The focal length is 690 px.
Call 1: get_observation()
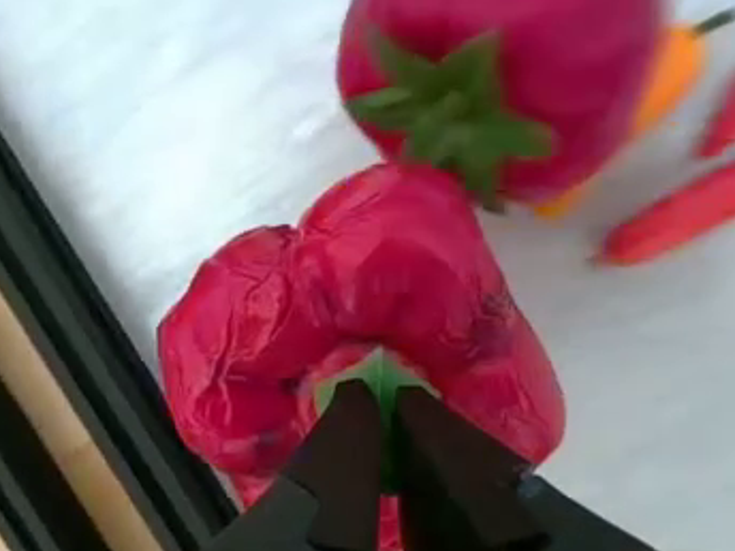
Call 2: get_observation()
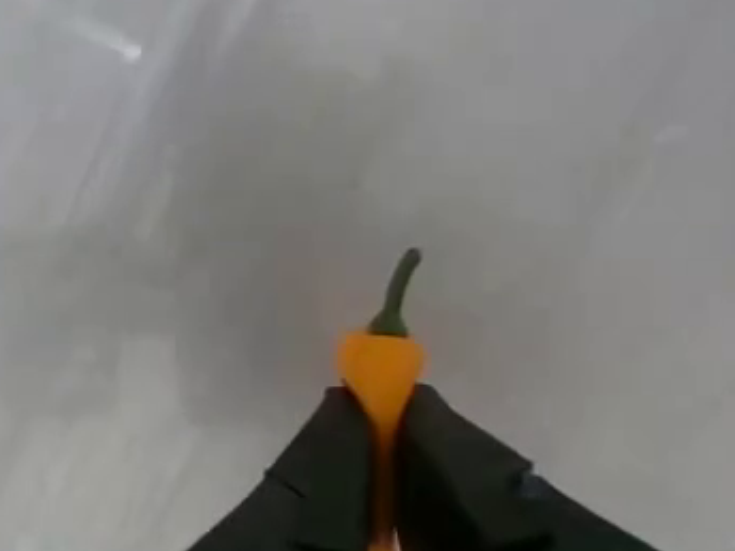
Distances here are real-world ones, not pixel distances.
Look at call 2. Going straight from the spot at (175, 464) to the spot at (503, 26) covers 89 mm.
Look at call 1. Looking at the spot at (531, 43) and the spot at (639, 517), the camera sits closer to the spot at (531, 43).
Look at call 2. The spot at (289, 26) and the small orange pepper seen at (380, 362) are 52 mm apart.
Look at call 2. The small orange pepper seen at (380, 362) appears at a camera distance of 97 mm.
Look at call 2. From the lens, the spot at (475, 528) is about 65 mm away.
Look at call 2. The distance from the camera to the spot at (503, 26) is 110 mm.
